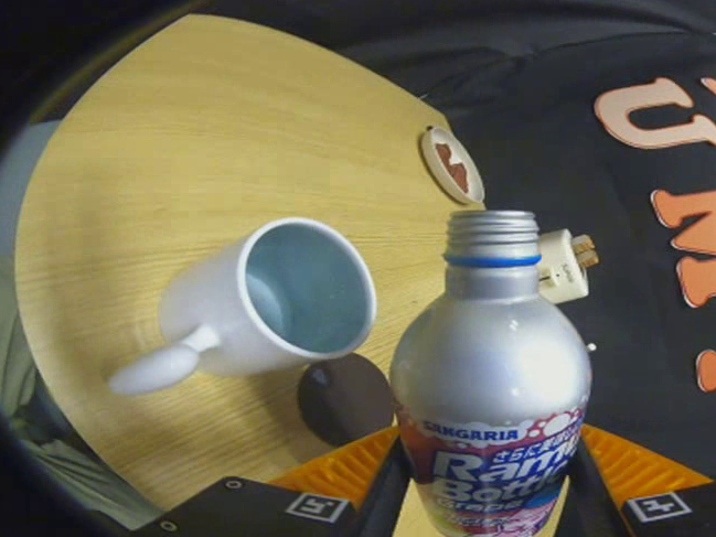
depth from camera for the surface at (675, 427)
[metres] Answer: It's 0.520 metres away.
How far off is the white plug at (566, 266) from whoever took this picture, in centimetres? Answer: Depth: 53.2 centimetres.
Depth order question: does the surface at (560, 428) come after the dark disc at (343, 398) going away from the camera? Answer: no
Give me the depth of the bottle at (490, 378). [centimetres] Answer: Maybe 8.3 centimetres.
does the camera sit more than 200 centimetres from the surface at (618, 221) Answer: no
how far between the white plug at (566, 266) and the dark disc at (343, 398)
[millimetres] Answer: Looks like 469 millimetres.
